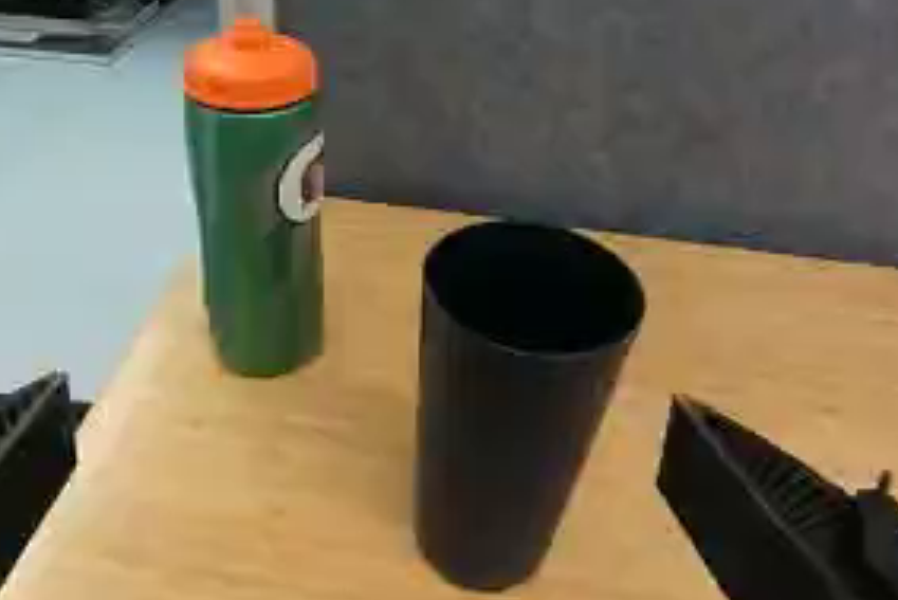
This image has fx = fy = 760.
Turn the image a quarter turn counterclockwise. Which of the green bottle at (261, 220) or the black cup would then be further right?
the black cup
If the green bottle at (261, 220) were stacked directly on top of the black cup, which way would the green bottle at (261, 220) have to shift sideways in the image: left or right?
right
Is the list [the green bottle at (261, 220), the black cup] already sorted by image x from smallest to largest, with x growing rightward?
yes
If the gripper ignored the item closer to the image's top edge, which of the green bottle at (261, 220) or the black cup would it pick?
the black cup
